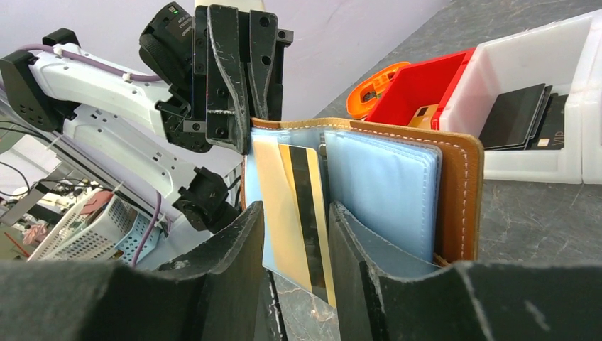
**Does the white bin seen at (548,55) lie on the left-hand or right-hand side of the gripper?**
Right.

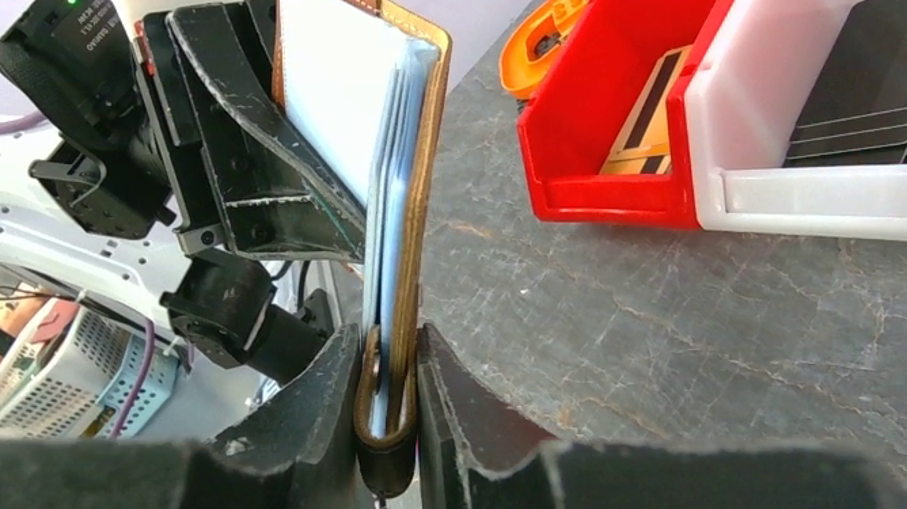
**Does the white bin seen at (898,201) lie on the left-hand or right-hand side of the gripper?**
Right.

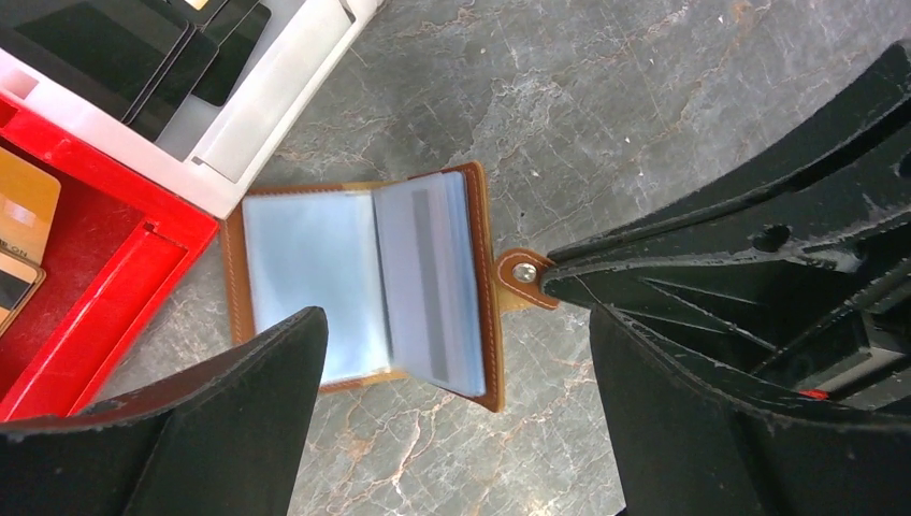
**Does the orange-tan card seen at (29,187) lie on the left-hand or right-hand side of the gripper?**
Left.

